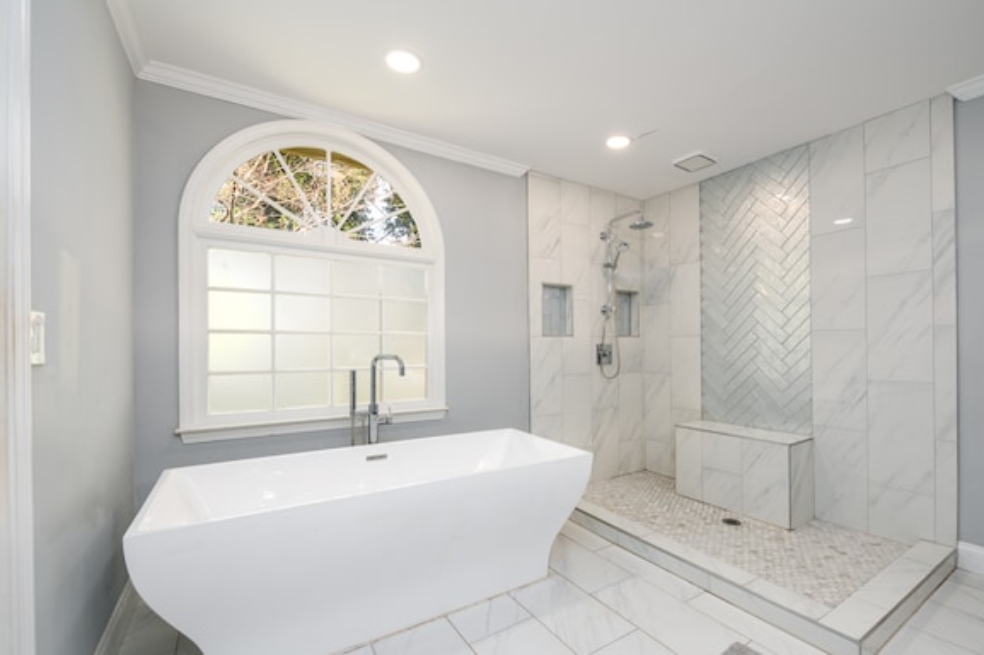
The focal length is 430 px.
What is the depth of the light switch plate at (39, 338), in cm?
111.2
